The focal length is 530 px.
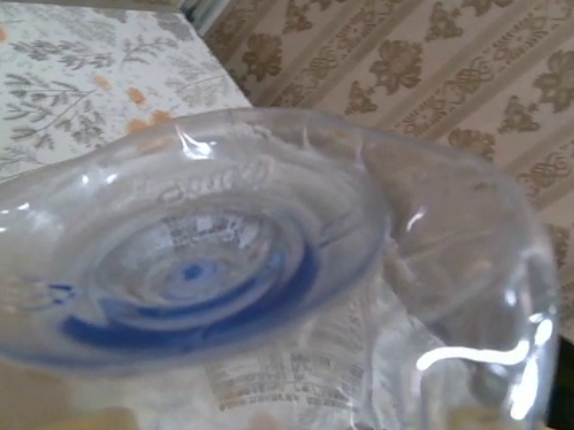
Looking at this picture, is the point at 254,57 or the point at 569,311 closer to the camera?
the point at 569,311

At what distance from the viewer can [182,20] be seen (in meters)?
0.692

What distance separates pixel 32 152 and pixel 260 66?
0.416 metres

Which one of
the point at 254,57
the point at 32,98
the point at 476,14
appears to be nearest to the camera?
the point at 32,98

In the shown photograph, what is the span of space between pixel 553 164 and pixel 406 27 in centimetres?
23.5

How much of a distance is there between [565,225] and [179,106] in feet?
1.512

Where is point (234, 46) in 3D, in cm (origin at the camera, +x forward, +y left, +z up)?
(76.8, 7.7, 24.5)

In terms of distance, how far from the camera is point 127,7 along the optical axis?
635 millimetres

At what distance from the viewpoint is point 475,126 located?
2.085 feet

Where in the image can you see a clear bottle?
[200, 276]

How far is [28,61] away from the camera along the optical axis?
0.461 m

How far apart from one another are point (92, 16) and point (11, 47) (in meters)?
0.129

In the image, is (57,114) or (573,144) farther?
(573,144)

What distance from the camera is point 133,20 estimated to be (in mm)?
615

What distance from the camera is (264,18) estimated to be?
73.3 cm

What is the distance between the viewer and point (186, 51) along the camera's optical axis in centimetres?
65.3

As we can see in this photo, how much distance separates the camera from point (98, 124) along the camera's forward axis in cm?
47.7

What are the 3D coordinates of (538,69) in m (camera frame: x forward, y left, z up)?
(0.588, -0.276, 0.160)
